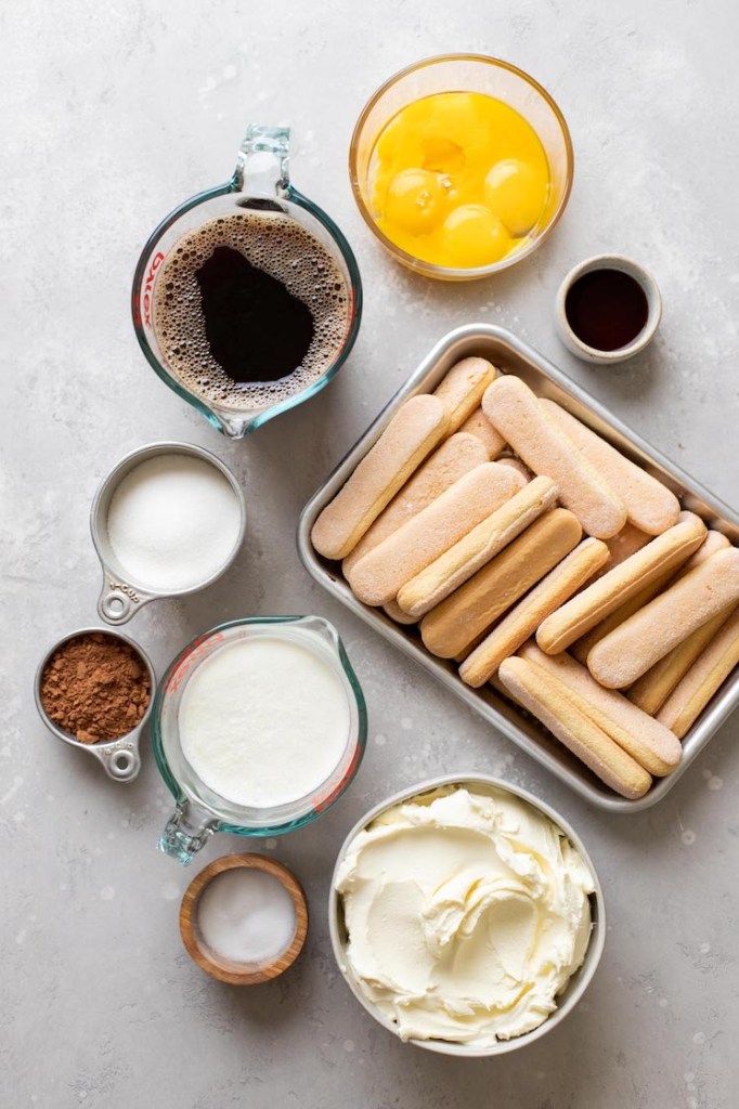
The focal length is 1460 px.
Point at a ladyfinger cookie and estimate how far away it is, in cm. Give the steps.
Location: (430, 532)
Endpoints: (355, 594), (510, 469)
Size in pixels = √((510 - 355)² + (594 - 469)²) = 199 px
Physical size ≈ 11.0 cm
Distance from the camera = focal length × physical size / size in pixels = 1460 × 11.0 / 199 = 80.7 cm
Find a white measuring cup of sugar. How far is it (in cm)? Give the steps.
Location: (114, 570)
Endpoints: (105, 621), (190, 444)
Size in pixels = √((190 - 105)² + (621 - 444)²) = 196 px
Physical size ≈ 10.8 cm
Distance from the camera = focal length × physical size / size in pixels = 1460 × 10.8 / 196 = 80.4 cm
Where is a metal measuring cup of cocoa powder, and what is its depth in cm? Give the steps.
Location: (118, 745)
Endpoints: (75, 631), (128, 781)
Size in pixels = √((128 - 75)² + (781 - 631)²) = 159 px
Physical size ≈ 9.0 cm
Distance from the camera = focal length × physical size / size in pixels = 1460 × 9.0 / 159 = 82.6 cm
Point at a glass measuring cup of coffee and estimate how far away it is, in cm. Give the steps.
Location: (246, 294)
Endpoints: (229, 435), (269, 128)
Size in pixels = √((269 - 229)² + (435 - 128)²) = 310 px
Physical size ≈ 16.9 cm
Distance from the camera = focal length × physical size / size in pixels = 1460 × 16.9 / 310 = 79.6 cm
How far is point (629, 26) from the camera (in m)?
0.86
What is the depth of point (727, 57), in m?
0.86
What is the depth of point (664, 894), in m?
0.84
